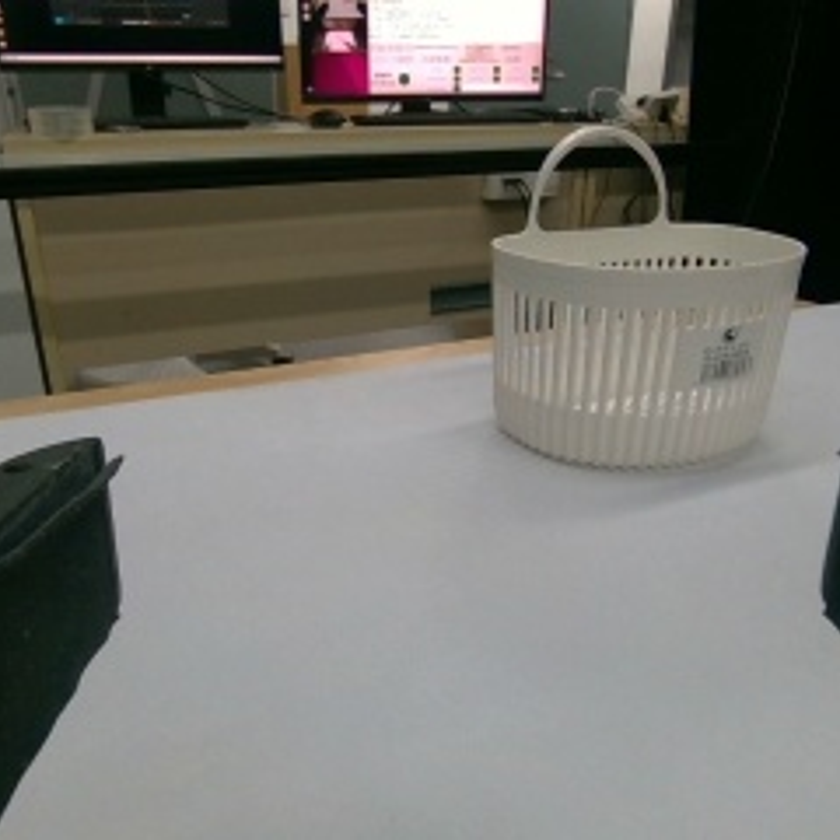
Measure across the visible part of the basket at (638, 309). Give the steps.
Actual span ~ 14.6 cm
Edge pixels: (494, 269), (783, 342)
Apparent span = sqrt((783 - 494)**2 + (342 - 269)**2) = 298 px
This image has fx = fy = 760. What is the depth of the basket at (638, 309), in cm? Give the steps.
Depth = focal length * actual span / apparent span = 760 * 14.6 / 298 = 37.2 cm
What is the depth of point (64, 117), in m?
1.29
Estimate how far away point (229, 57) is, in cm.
170.7
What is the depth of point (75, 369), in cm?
146.6
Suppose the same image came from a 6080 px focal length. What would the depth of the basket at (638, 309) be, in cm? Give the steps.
Depth = focal length * actual span / apparent span = 6080 * 14.6 / 298 = 297.9 cm
